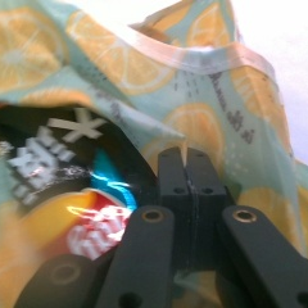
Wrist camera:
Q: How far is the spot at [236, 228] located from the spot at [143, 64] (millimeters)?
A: 100 millimeters.
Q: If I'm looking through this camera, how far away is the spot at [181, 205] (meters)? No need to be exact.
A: 0.08 meters.
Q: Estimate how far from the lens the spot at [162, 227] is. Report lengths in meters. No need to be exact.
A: 0.06 meters.
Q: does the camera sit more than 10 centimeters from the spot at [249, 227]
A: No.
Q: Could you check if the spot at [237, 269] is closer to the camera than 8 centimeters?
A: Yes.
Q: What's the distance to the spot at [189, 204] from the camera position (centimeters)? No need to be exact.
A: 8 centimeters.
